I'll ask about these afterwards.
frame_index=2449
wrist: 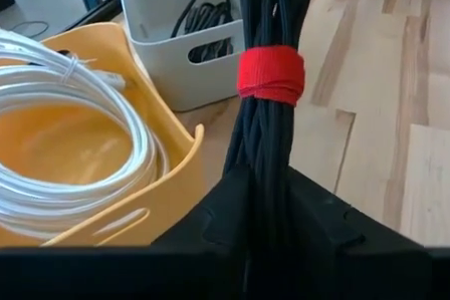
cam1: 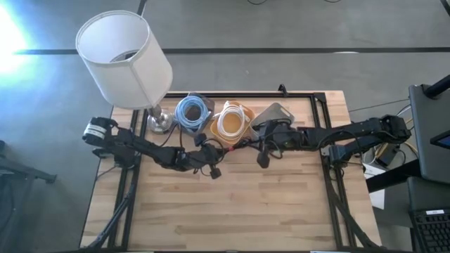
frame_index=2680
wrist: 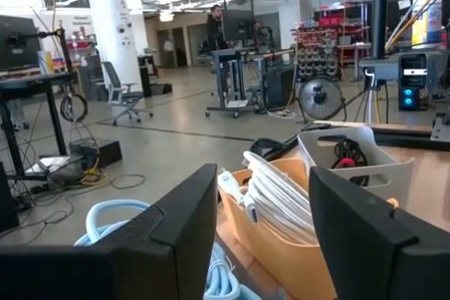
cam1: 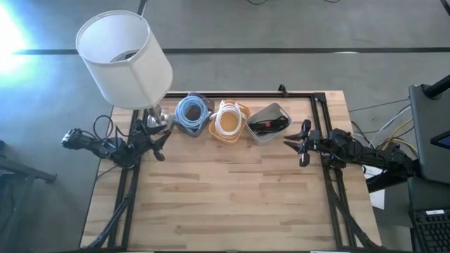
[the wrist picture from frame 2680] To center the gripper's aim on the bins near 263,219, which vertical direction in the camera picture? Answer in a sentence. Going by the hand-eye camera, the hand must shift toward the bins near 263,219 down.
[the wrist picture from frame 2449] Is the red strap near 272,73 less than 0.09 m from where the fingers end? yes
